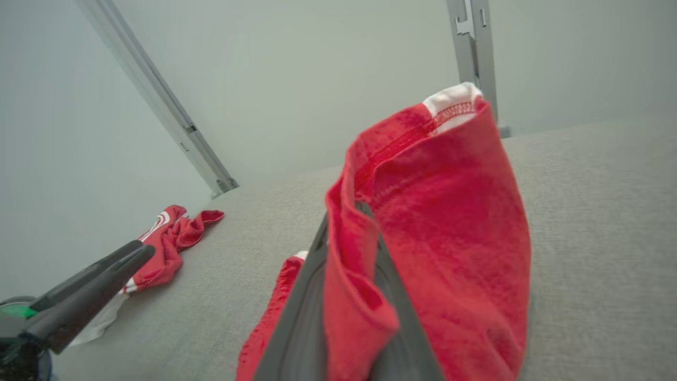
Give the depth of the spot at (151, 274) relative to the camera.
35.1 centimetres

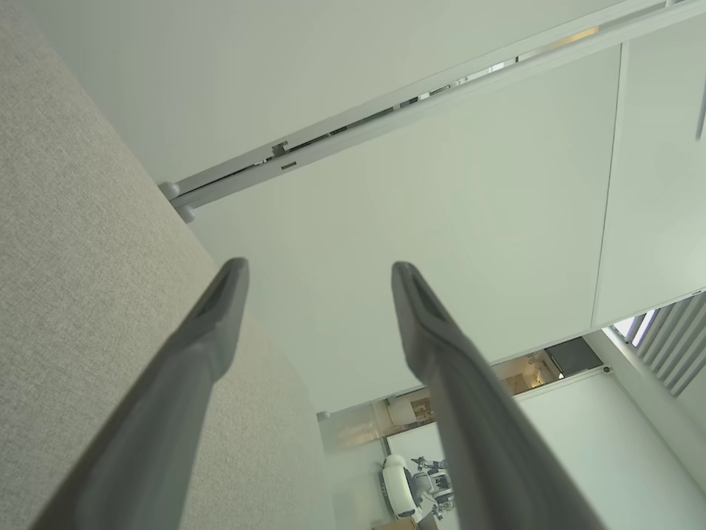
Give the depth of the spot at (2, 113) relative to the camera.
20.5 centimetres

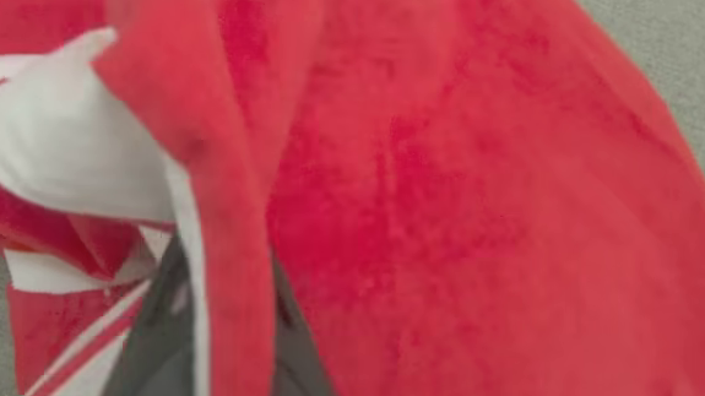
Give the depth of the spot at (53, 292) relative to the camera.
13.2 centimetres

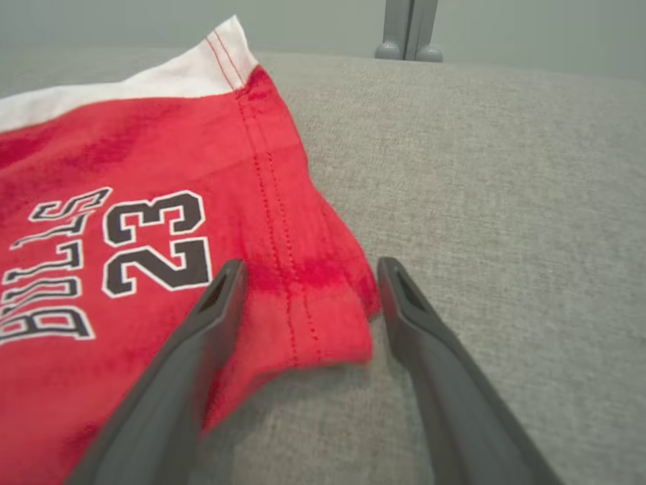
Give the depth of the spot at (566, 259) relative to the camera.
11.8 centimetres

